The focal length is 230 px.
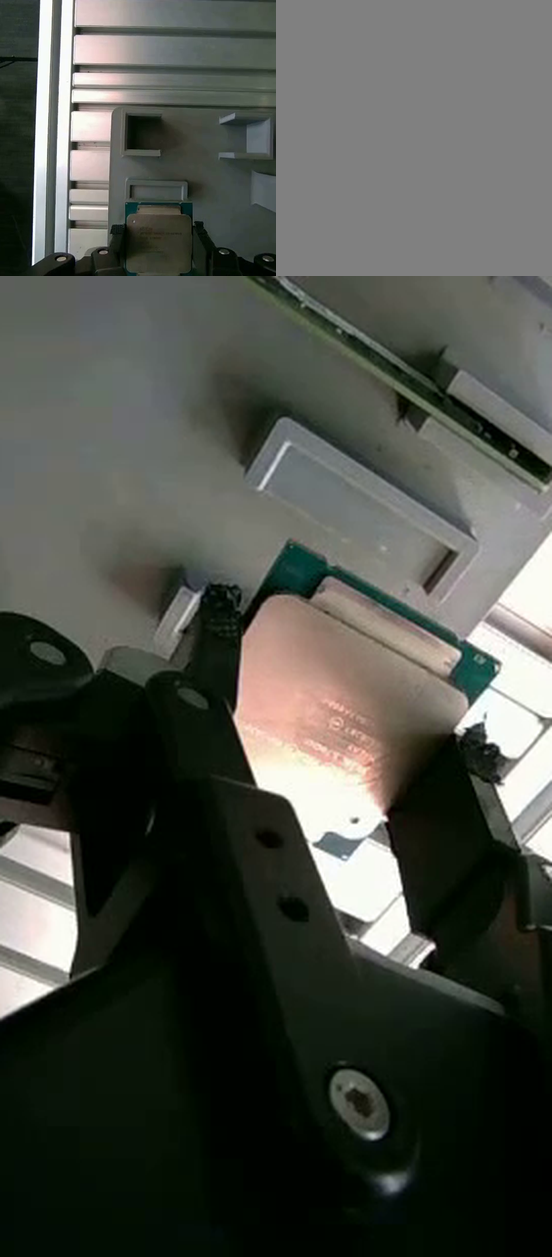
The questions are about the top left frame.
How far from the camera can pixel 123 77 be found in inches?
9.53

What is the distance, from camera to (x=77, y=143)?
244mm

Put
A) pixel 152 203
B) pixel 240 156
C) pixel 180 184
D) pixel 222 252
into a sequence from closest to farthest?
pixel 222 252 → pixel 152 203 → pixel 240 156 → pixel 180 184

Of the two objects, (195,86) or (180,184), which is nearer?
(180,184)

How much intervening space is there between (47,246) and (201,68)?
241 millimetres

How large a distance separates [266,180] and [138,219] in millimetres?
128

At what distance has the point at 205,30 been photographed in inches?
9.50

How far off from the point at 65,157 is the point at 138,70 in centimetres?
11.8

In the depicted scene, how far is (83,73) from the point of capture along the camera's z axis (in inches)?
9.58

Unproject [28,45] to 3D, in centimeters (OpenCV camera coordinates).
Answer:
(-52.8, -44.6, 113.6)

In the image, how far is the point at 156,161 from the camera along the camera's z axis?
0.753ft

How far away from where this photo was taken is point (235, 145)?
8.99 inches

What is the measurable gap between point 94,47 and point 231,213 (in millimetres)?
218

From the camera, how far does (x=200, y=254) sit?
12.6 centimetres

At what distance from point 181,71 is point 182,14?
60 mm

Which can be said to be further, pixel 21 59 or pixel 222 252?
pixel 21 59

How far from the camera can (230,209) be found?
226mm

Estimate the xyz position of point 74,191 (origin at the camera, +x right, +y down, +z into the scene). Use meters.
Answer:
(-0.064, 0.054, 0.238)

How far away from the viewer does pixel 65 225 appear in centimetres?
23.7

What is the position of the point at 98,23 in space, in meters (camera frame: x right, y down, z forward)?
(-0.041, -0.120, 0.244)

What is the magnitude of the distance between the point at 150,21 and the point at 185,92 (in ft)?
0.273

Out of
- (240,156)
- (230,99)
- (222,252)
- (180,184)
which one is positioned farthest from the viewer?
(230,99)

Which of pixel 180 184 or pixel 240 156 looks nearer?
pixel 240 156
